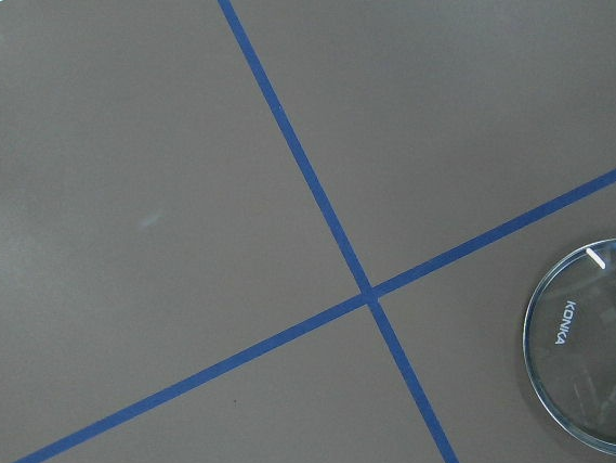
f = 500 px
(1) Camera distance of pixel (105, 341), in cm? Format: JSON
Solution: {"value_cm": 42.8}
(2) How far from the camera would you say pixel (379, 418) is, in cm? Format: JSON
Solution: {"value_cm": 40.4}
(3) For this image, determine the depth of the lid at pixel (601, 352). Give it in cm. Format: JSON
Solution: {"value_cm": 39.9}
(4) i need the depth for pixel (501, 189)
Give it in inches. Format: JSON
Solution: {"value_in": 16.8}
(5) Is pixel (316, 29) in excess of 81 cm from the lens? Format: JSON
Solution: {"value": false}
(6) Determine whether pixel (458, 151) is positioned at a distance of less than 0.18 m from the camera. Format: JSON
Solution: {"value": false}
